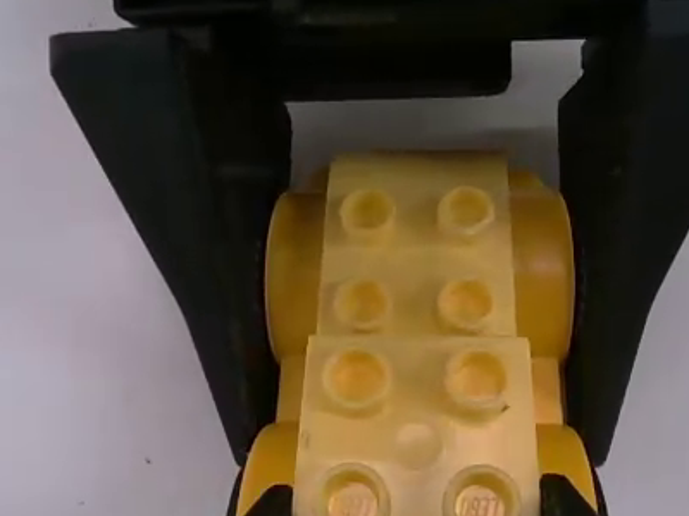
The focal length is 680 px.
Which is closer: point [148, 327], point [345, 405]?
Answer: point [345, 405]
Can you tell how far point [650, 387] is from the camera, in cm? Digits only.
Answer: 13.5
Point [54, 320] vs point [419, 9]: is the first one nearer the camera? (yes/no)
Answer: No.
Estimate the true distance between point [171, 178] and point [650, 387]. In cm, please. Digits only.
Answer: 10.3
